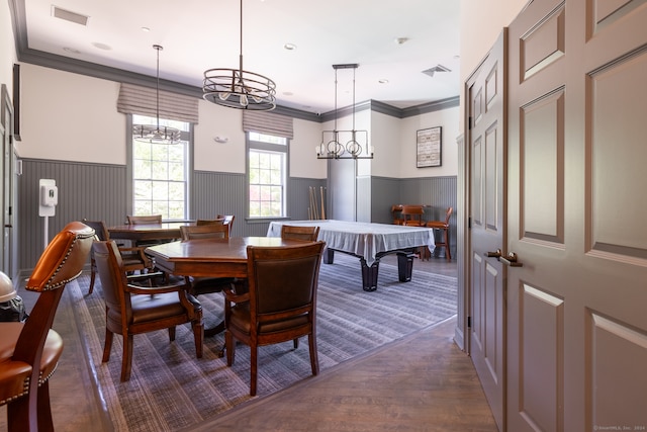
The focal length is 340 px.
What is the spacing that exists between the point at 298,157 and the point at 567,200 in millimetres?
6977

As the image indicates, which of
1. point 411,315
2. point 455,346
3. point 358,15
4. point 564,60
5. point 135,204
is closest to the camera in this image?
point 564,60

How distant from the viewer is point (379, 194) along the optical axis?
24.0 ft

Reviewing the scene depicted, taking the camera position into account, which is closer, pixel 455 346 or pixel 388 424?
pixel 388 424

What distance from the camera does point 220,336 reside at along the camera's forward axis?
9.05 ft

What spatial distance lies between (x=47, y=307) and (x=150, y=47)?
15.5 feet

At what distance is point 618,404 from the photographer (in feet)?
2.98

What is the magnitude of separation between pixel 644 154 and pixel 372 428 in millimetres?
1544

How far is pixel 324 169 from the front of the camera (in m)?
8.25

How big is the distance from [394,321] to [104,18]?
15.4ft

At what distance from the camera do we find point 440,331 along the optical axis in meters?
2.90

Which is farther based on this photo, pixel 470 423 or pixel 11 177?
pixel 11 177

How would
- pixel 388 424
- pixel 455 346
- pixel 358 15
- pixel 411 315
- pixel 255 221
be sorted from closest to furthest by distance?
pixel 388 424 → pixel 455 346 → pixel 411 315 → pixel 358 15 → pixel 255 221

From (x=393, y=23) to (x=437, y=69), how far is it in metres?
1.61

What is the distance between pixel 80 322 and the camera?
3.07 meters

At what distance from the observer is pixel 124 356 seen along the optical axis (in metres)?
2.02

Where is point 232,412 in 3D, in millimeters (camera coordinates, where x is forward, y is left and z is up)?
(1751, 478, -1024)

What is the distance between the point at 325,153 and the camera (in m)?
7.82

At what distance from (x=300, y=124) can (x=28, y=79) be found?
479 cm

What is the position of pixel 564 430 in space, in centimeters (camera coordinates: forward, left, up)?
(112, -80, -71)

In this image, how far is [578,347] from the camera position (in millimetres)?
1043

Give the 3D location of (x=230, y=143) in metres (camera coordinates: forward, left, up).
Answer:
(6.70, 1.85, 1.45)

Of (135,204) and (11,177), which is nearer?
(11,177)
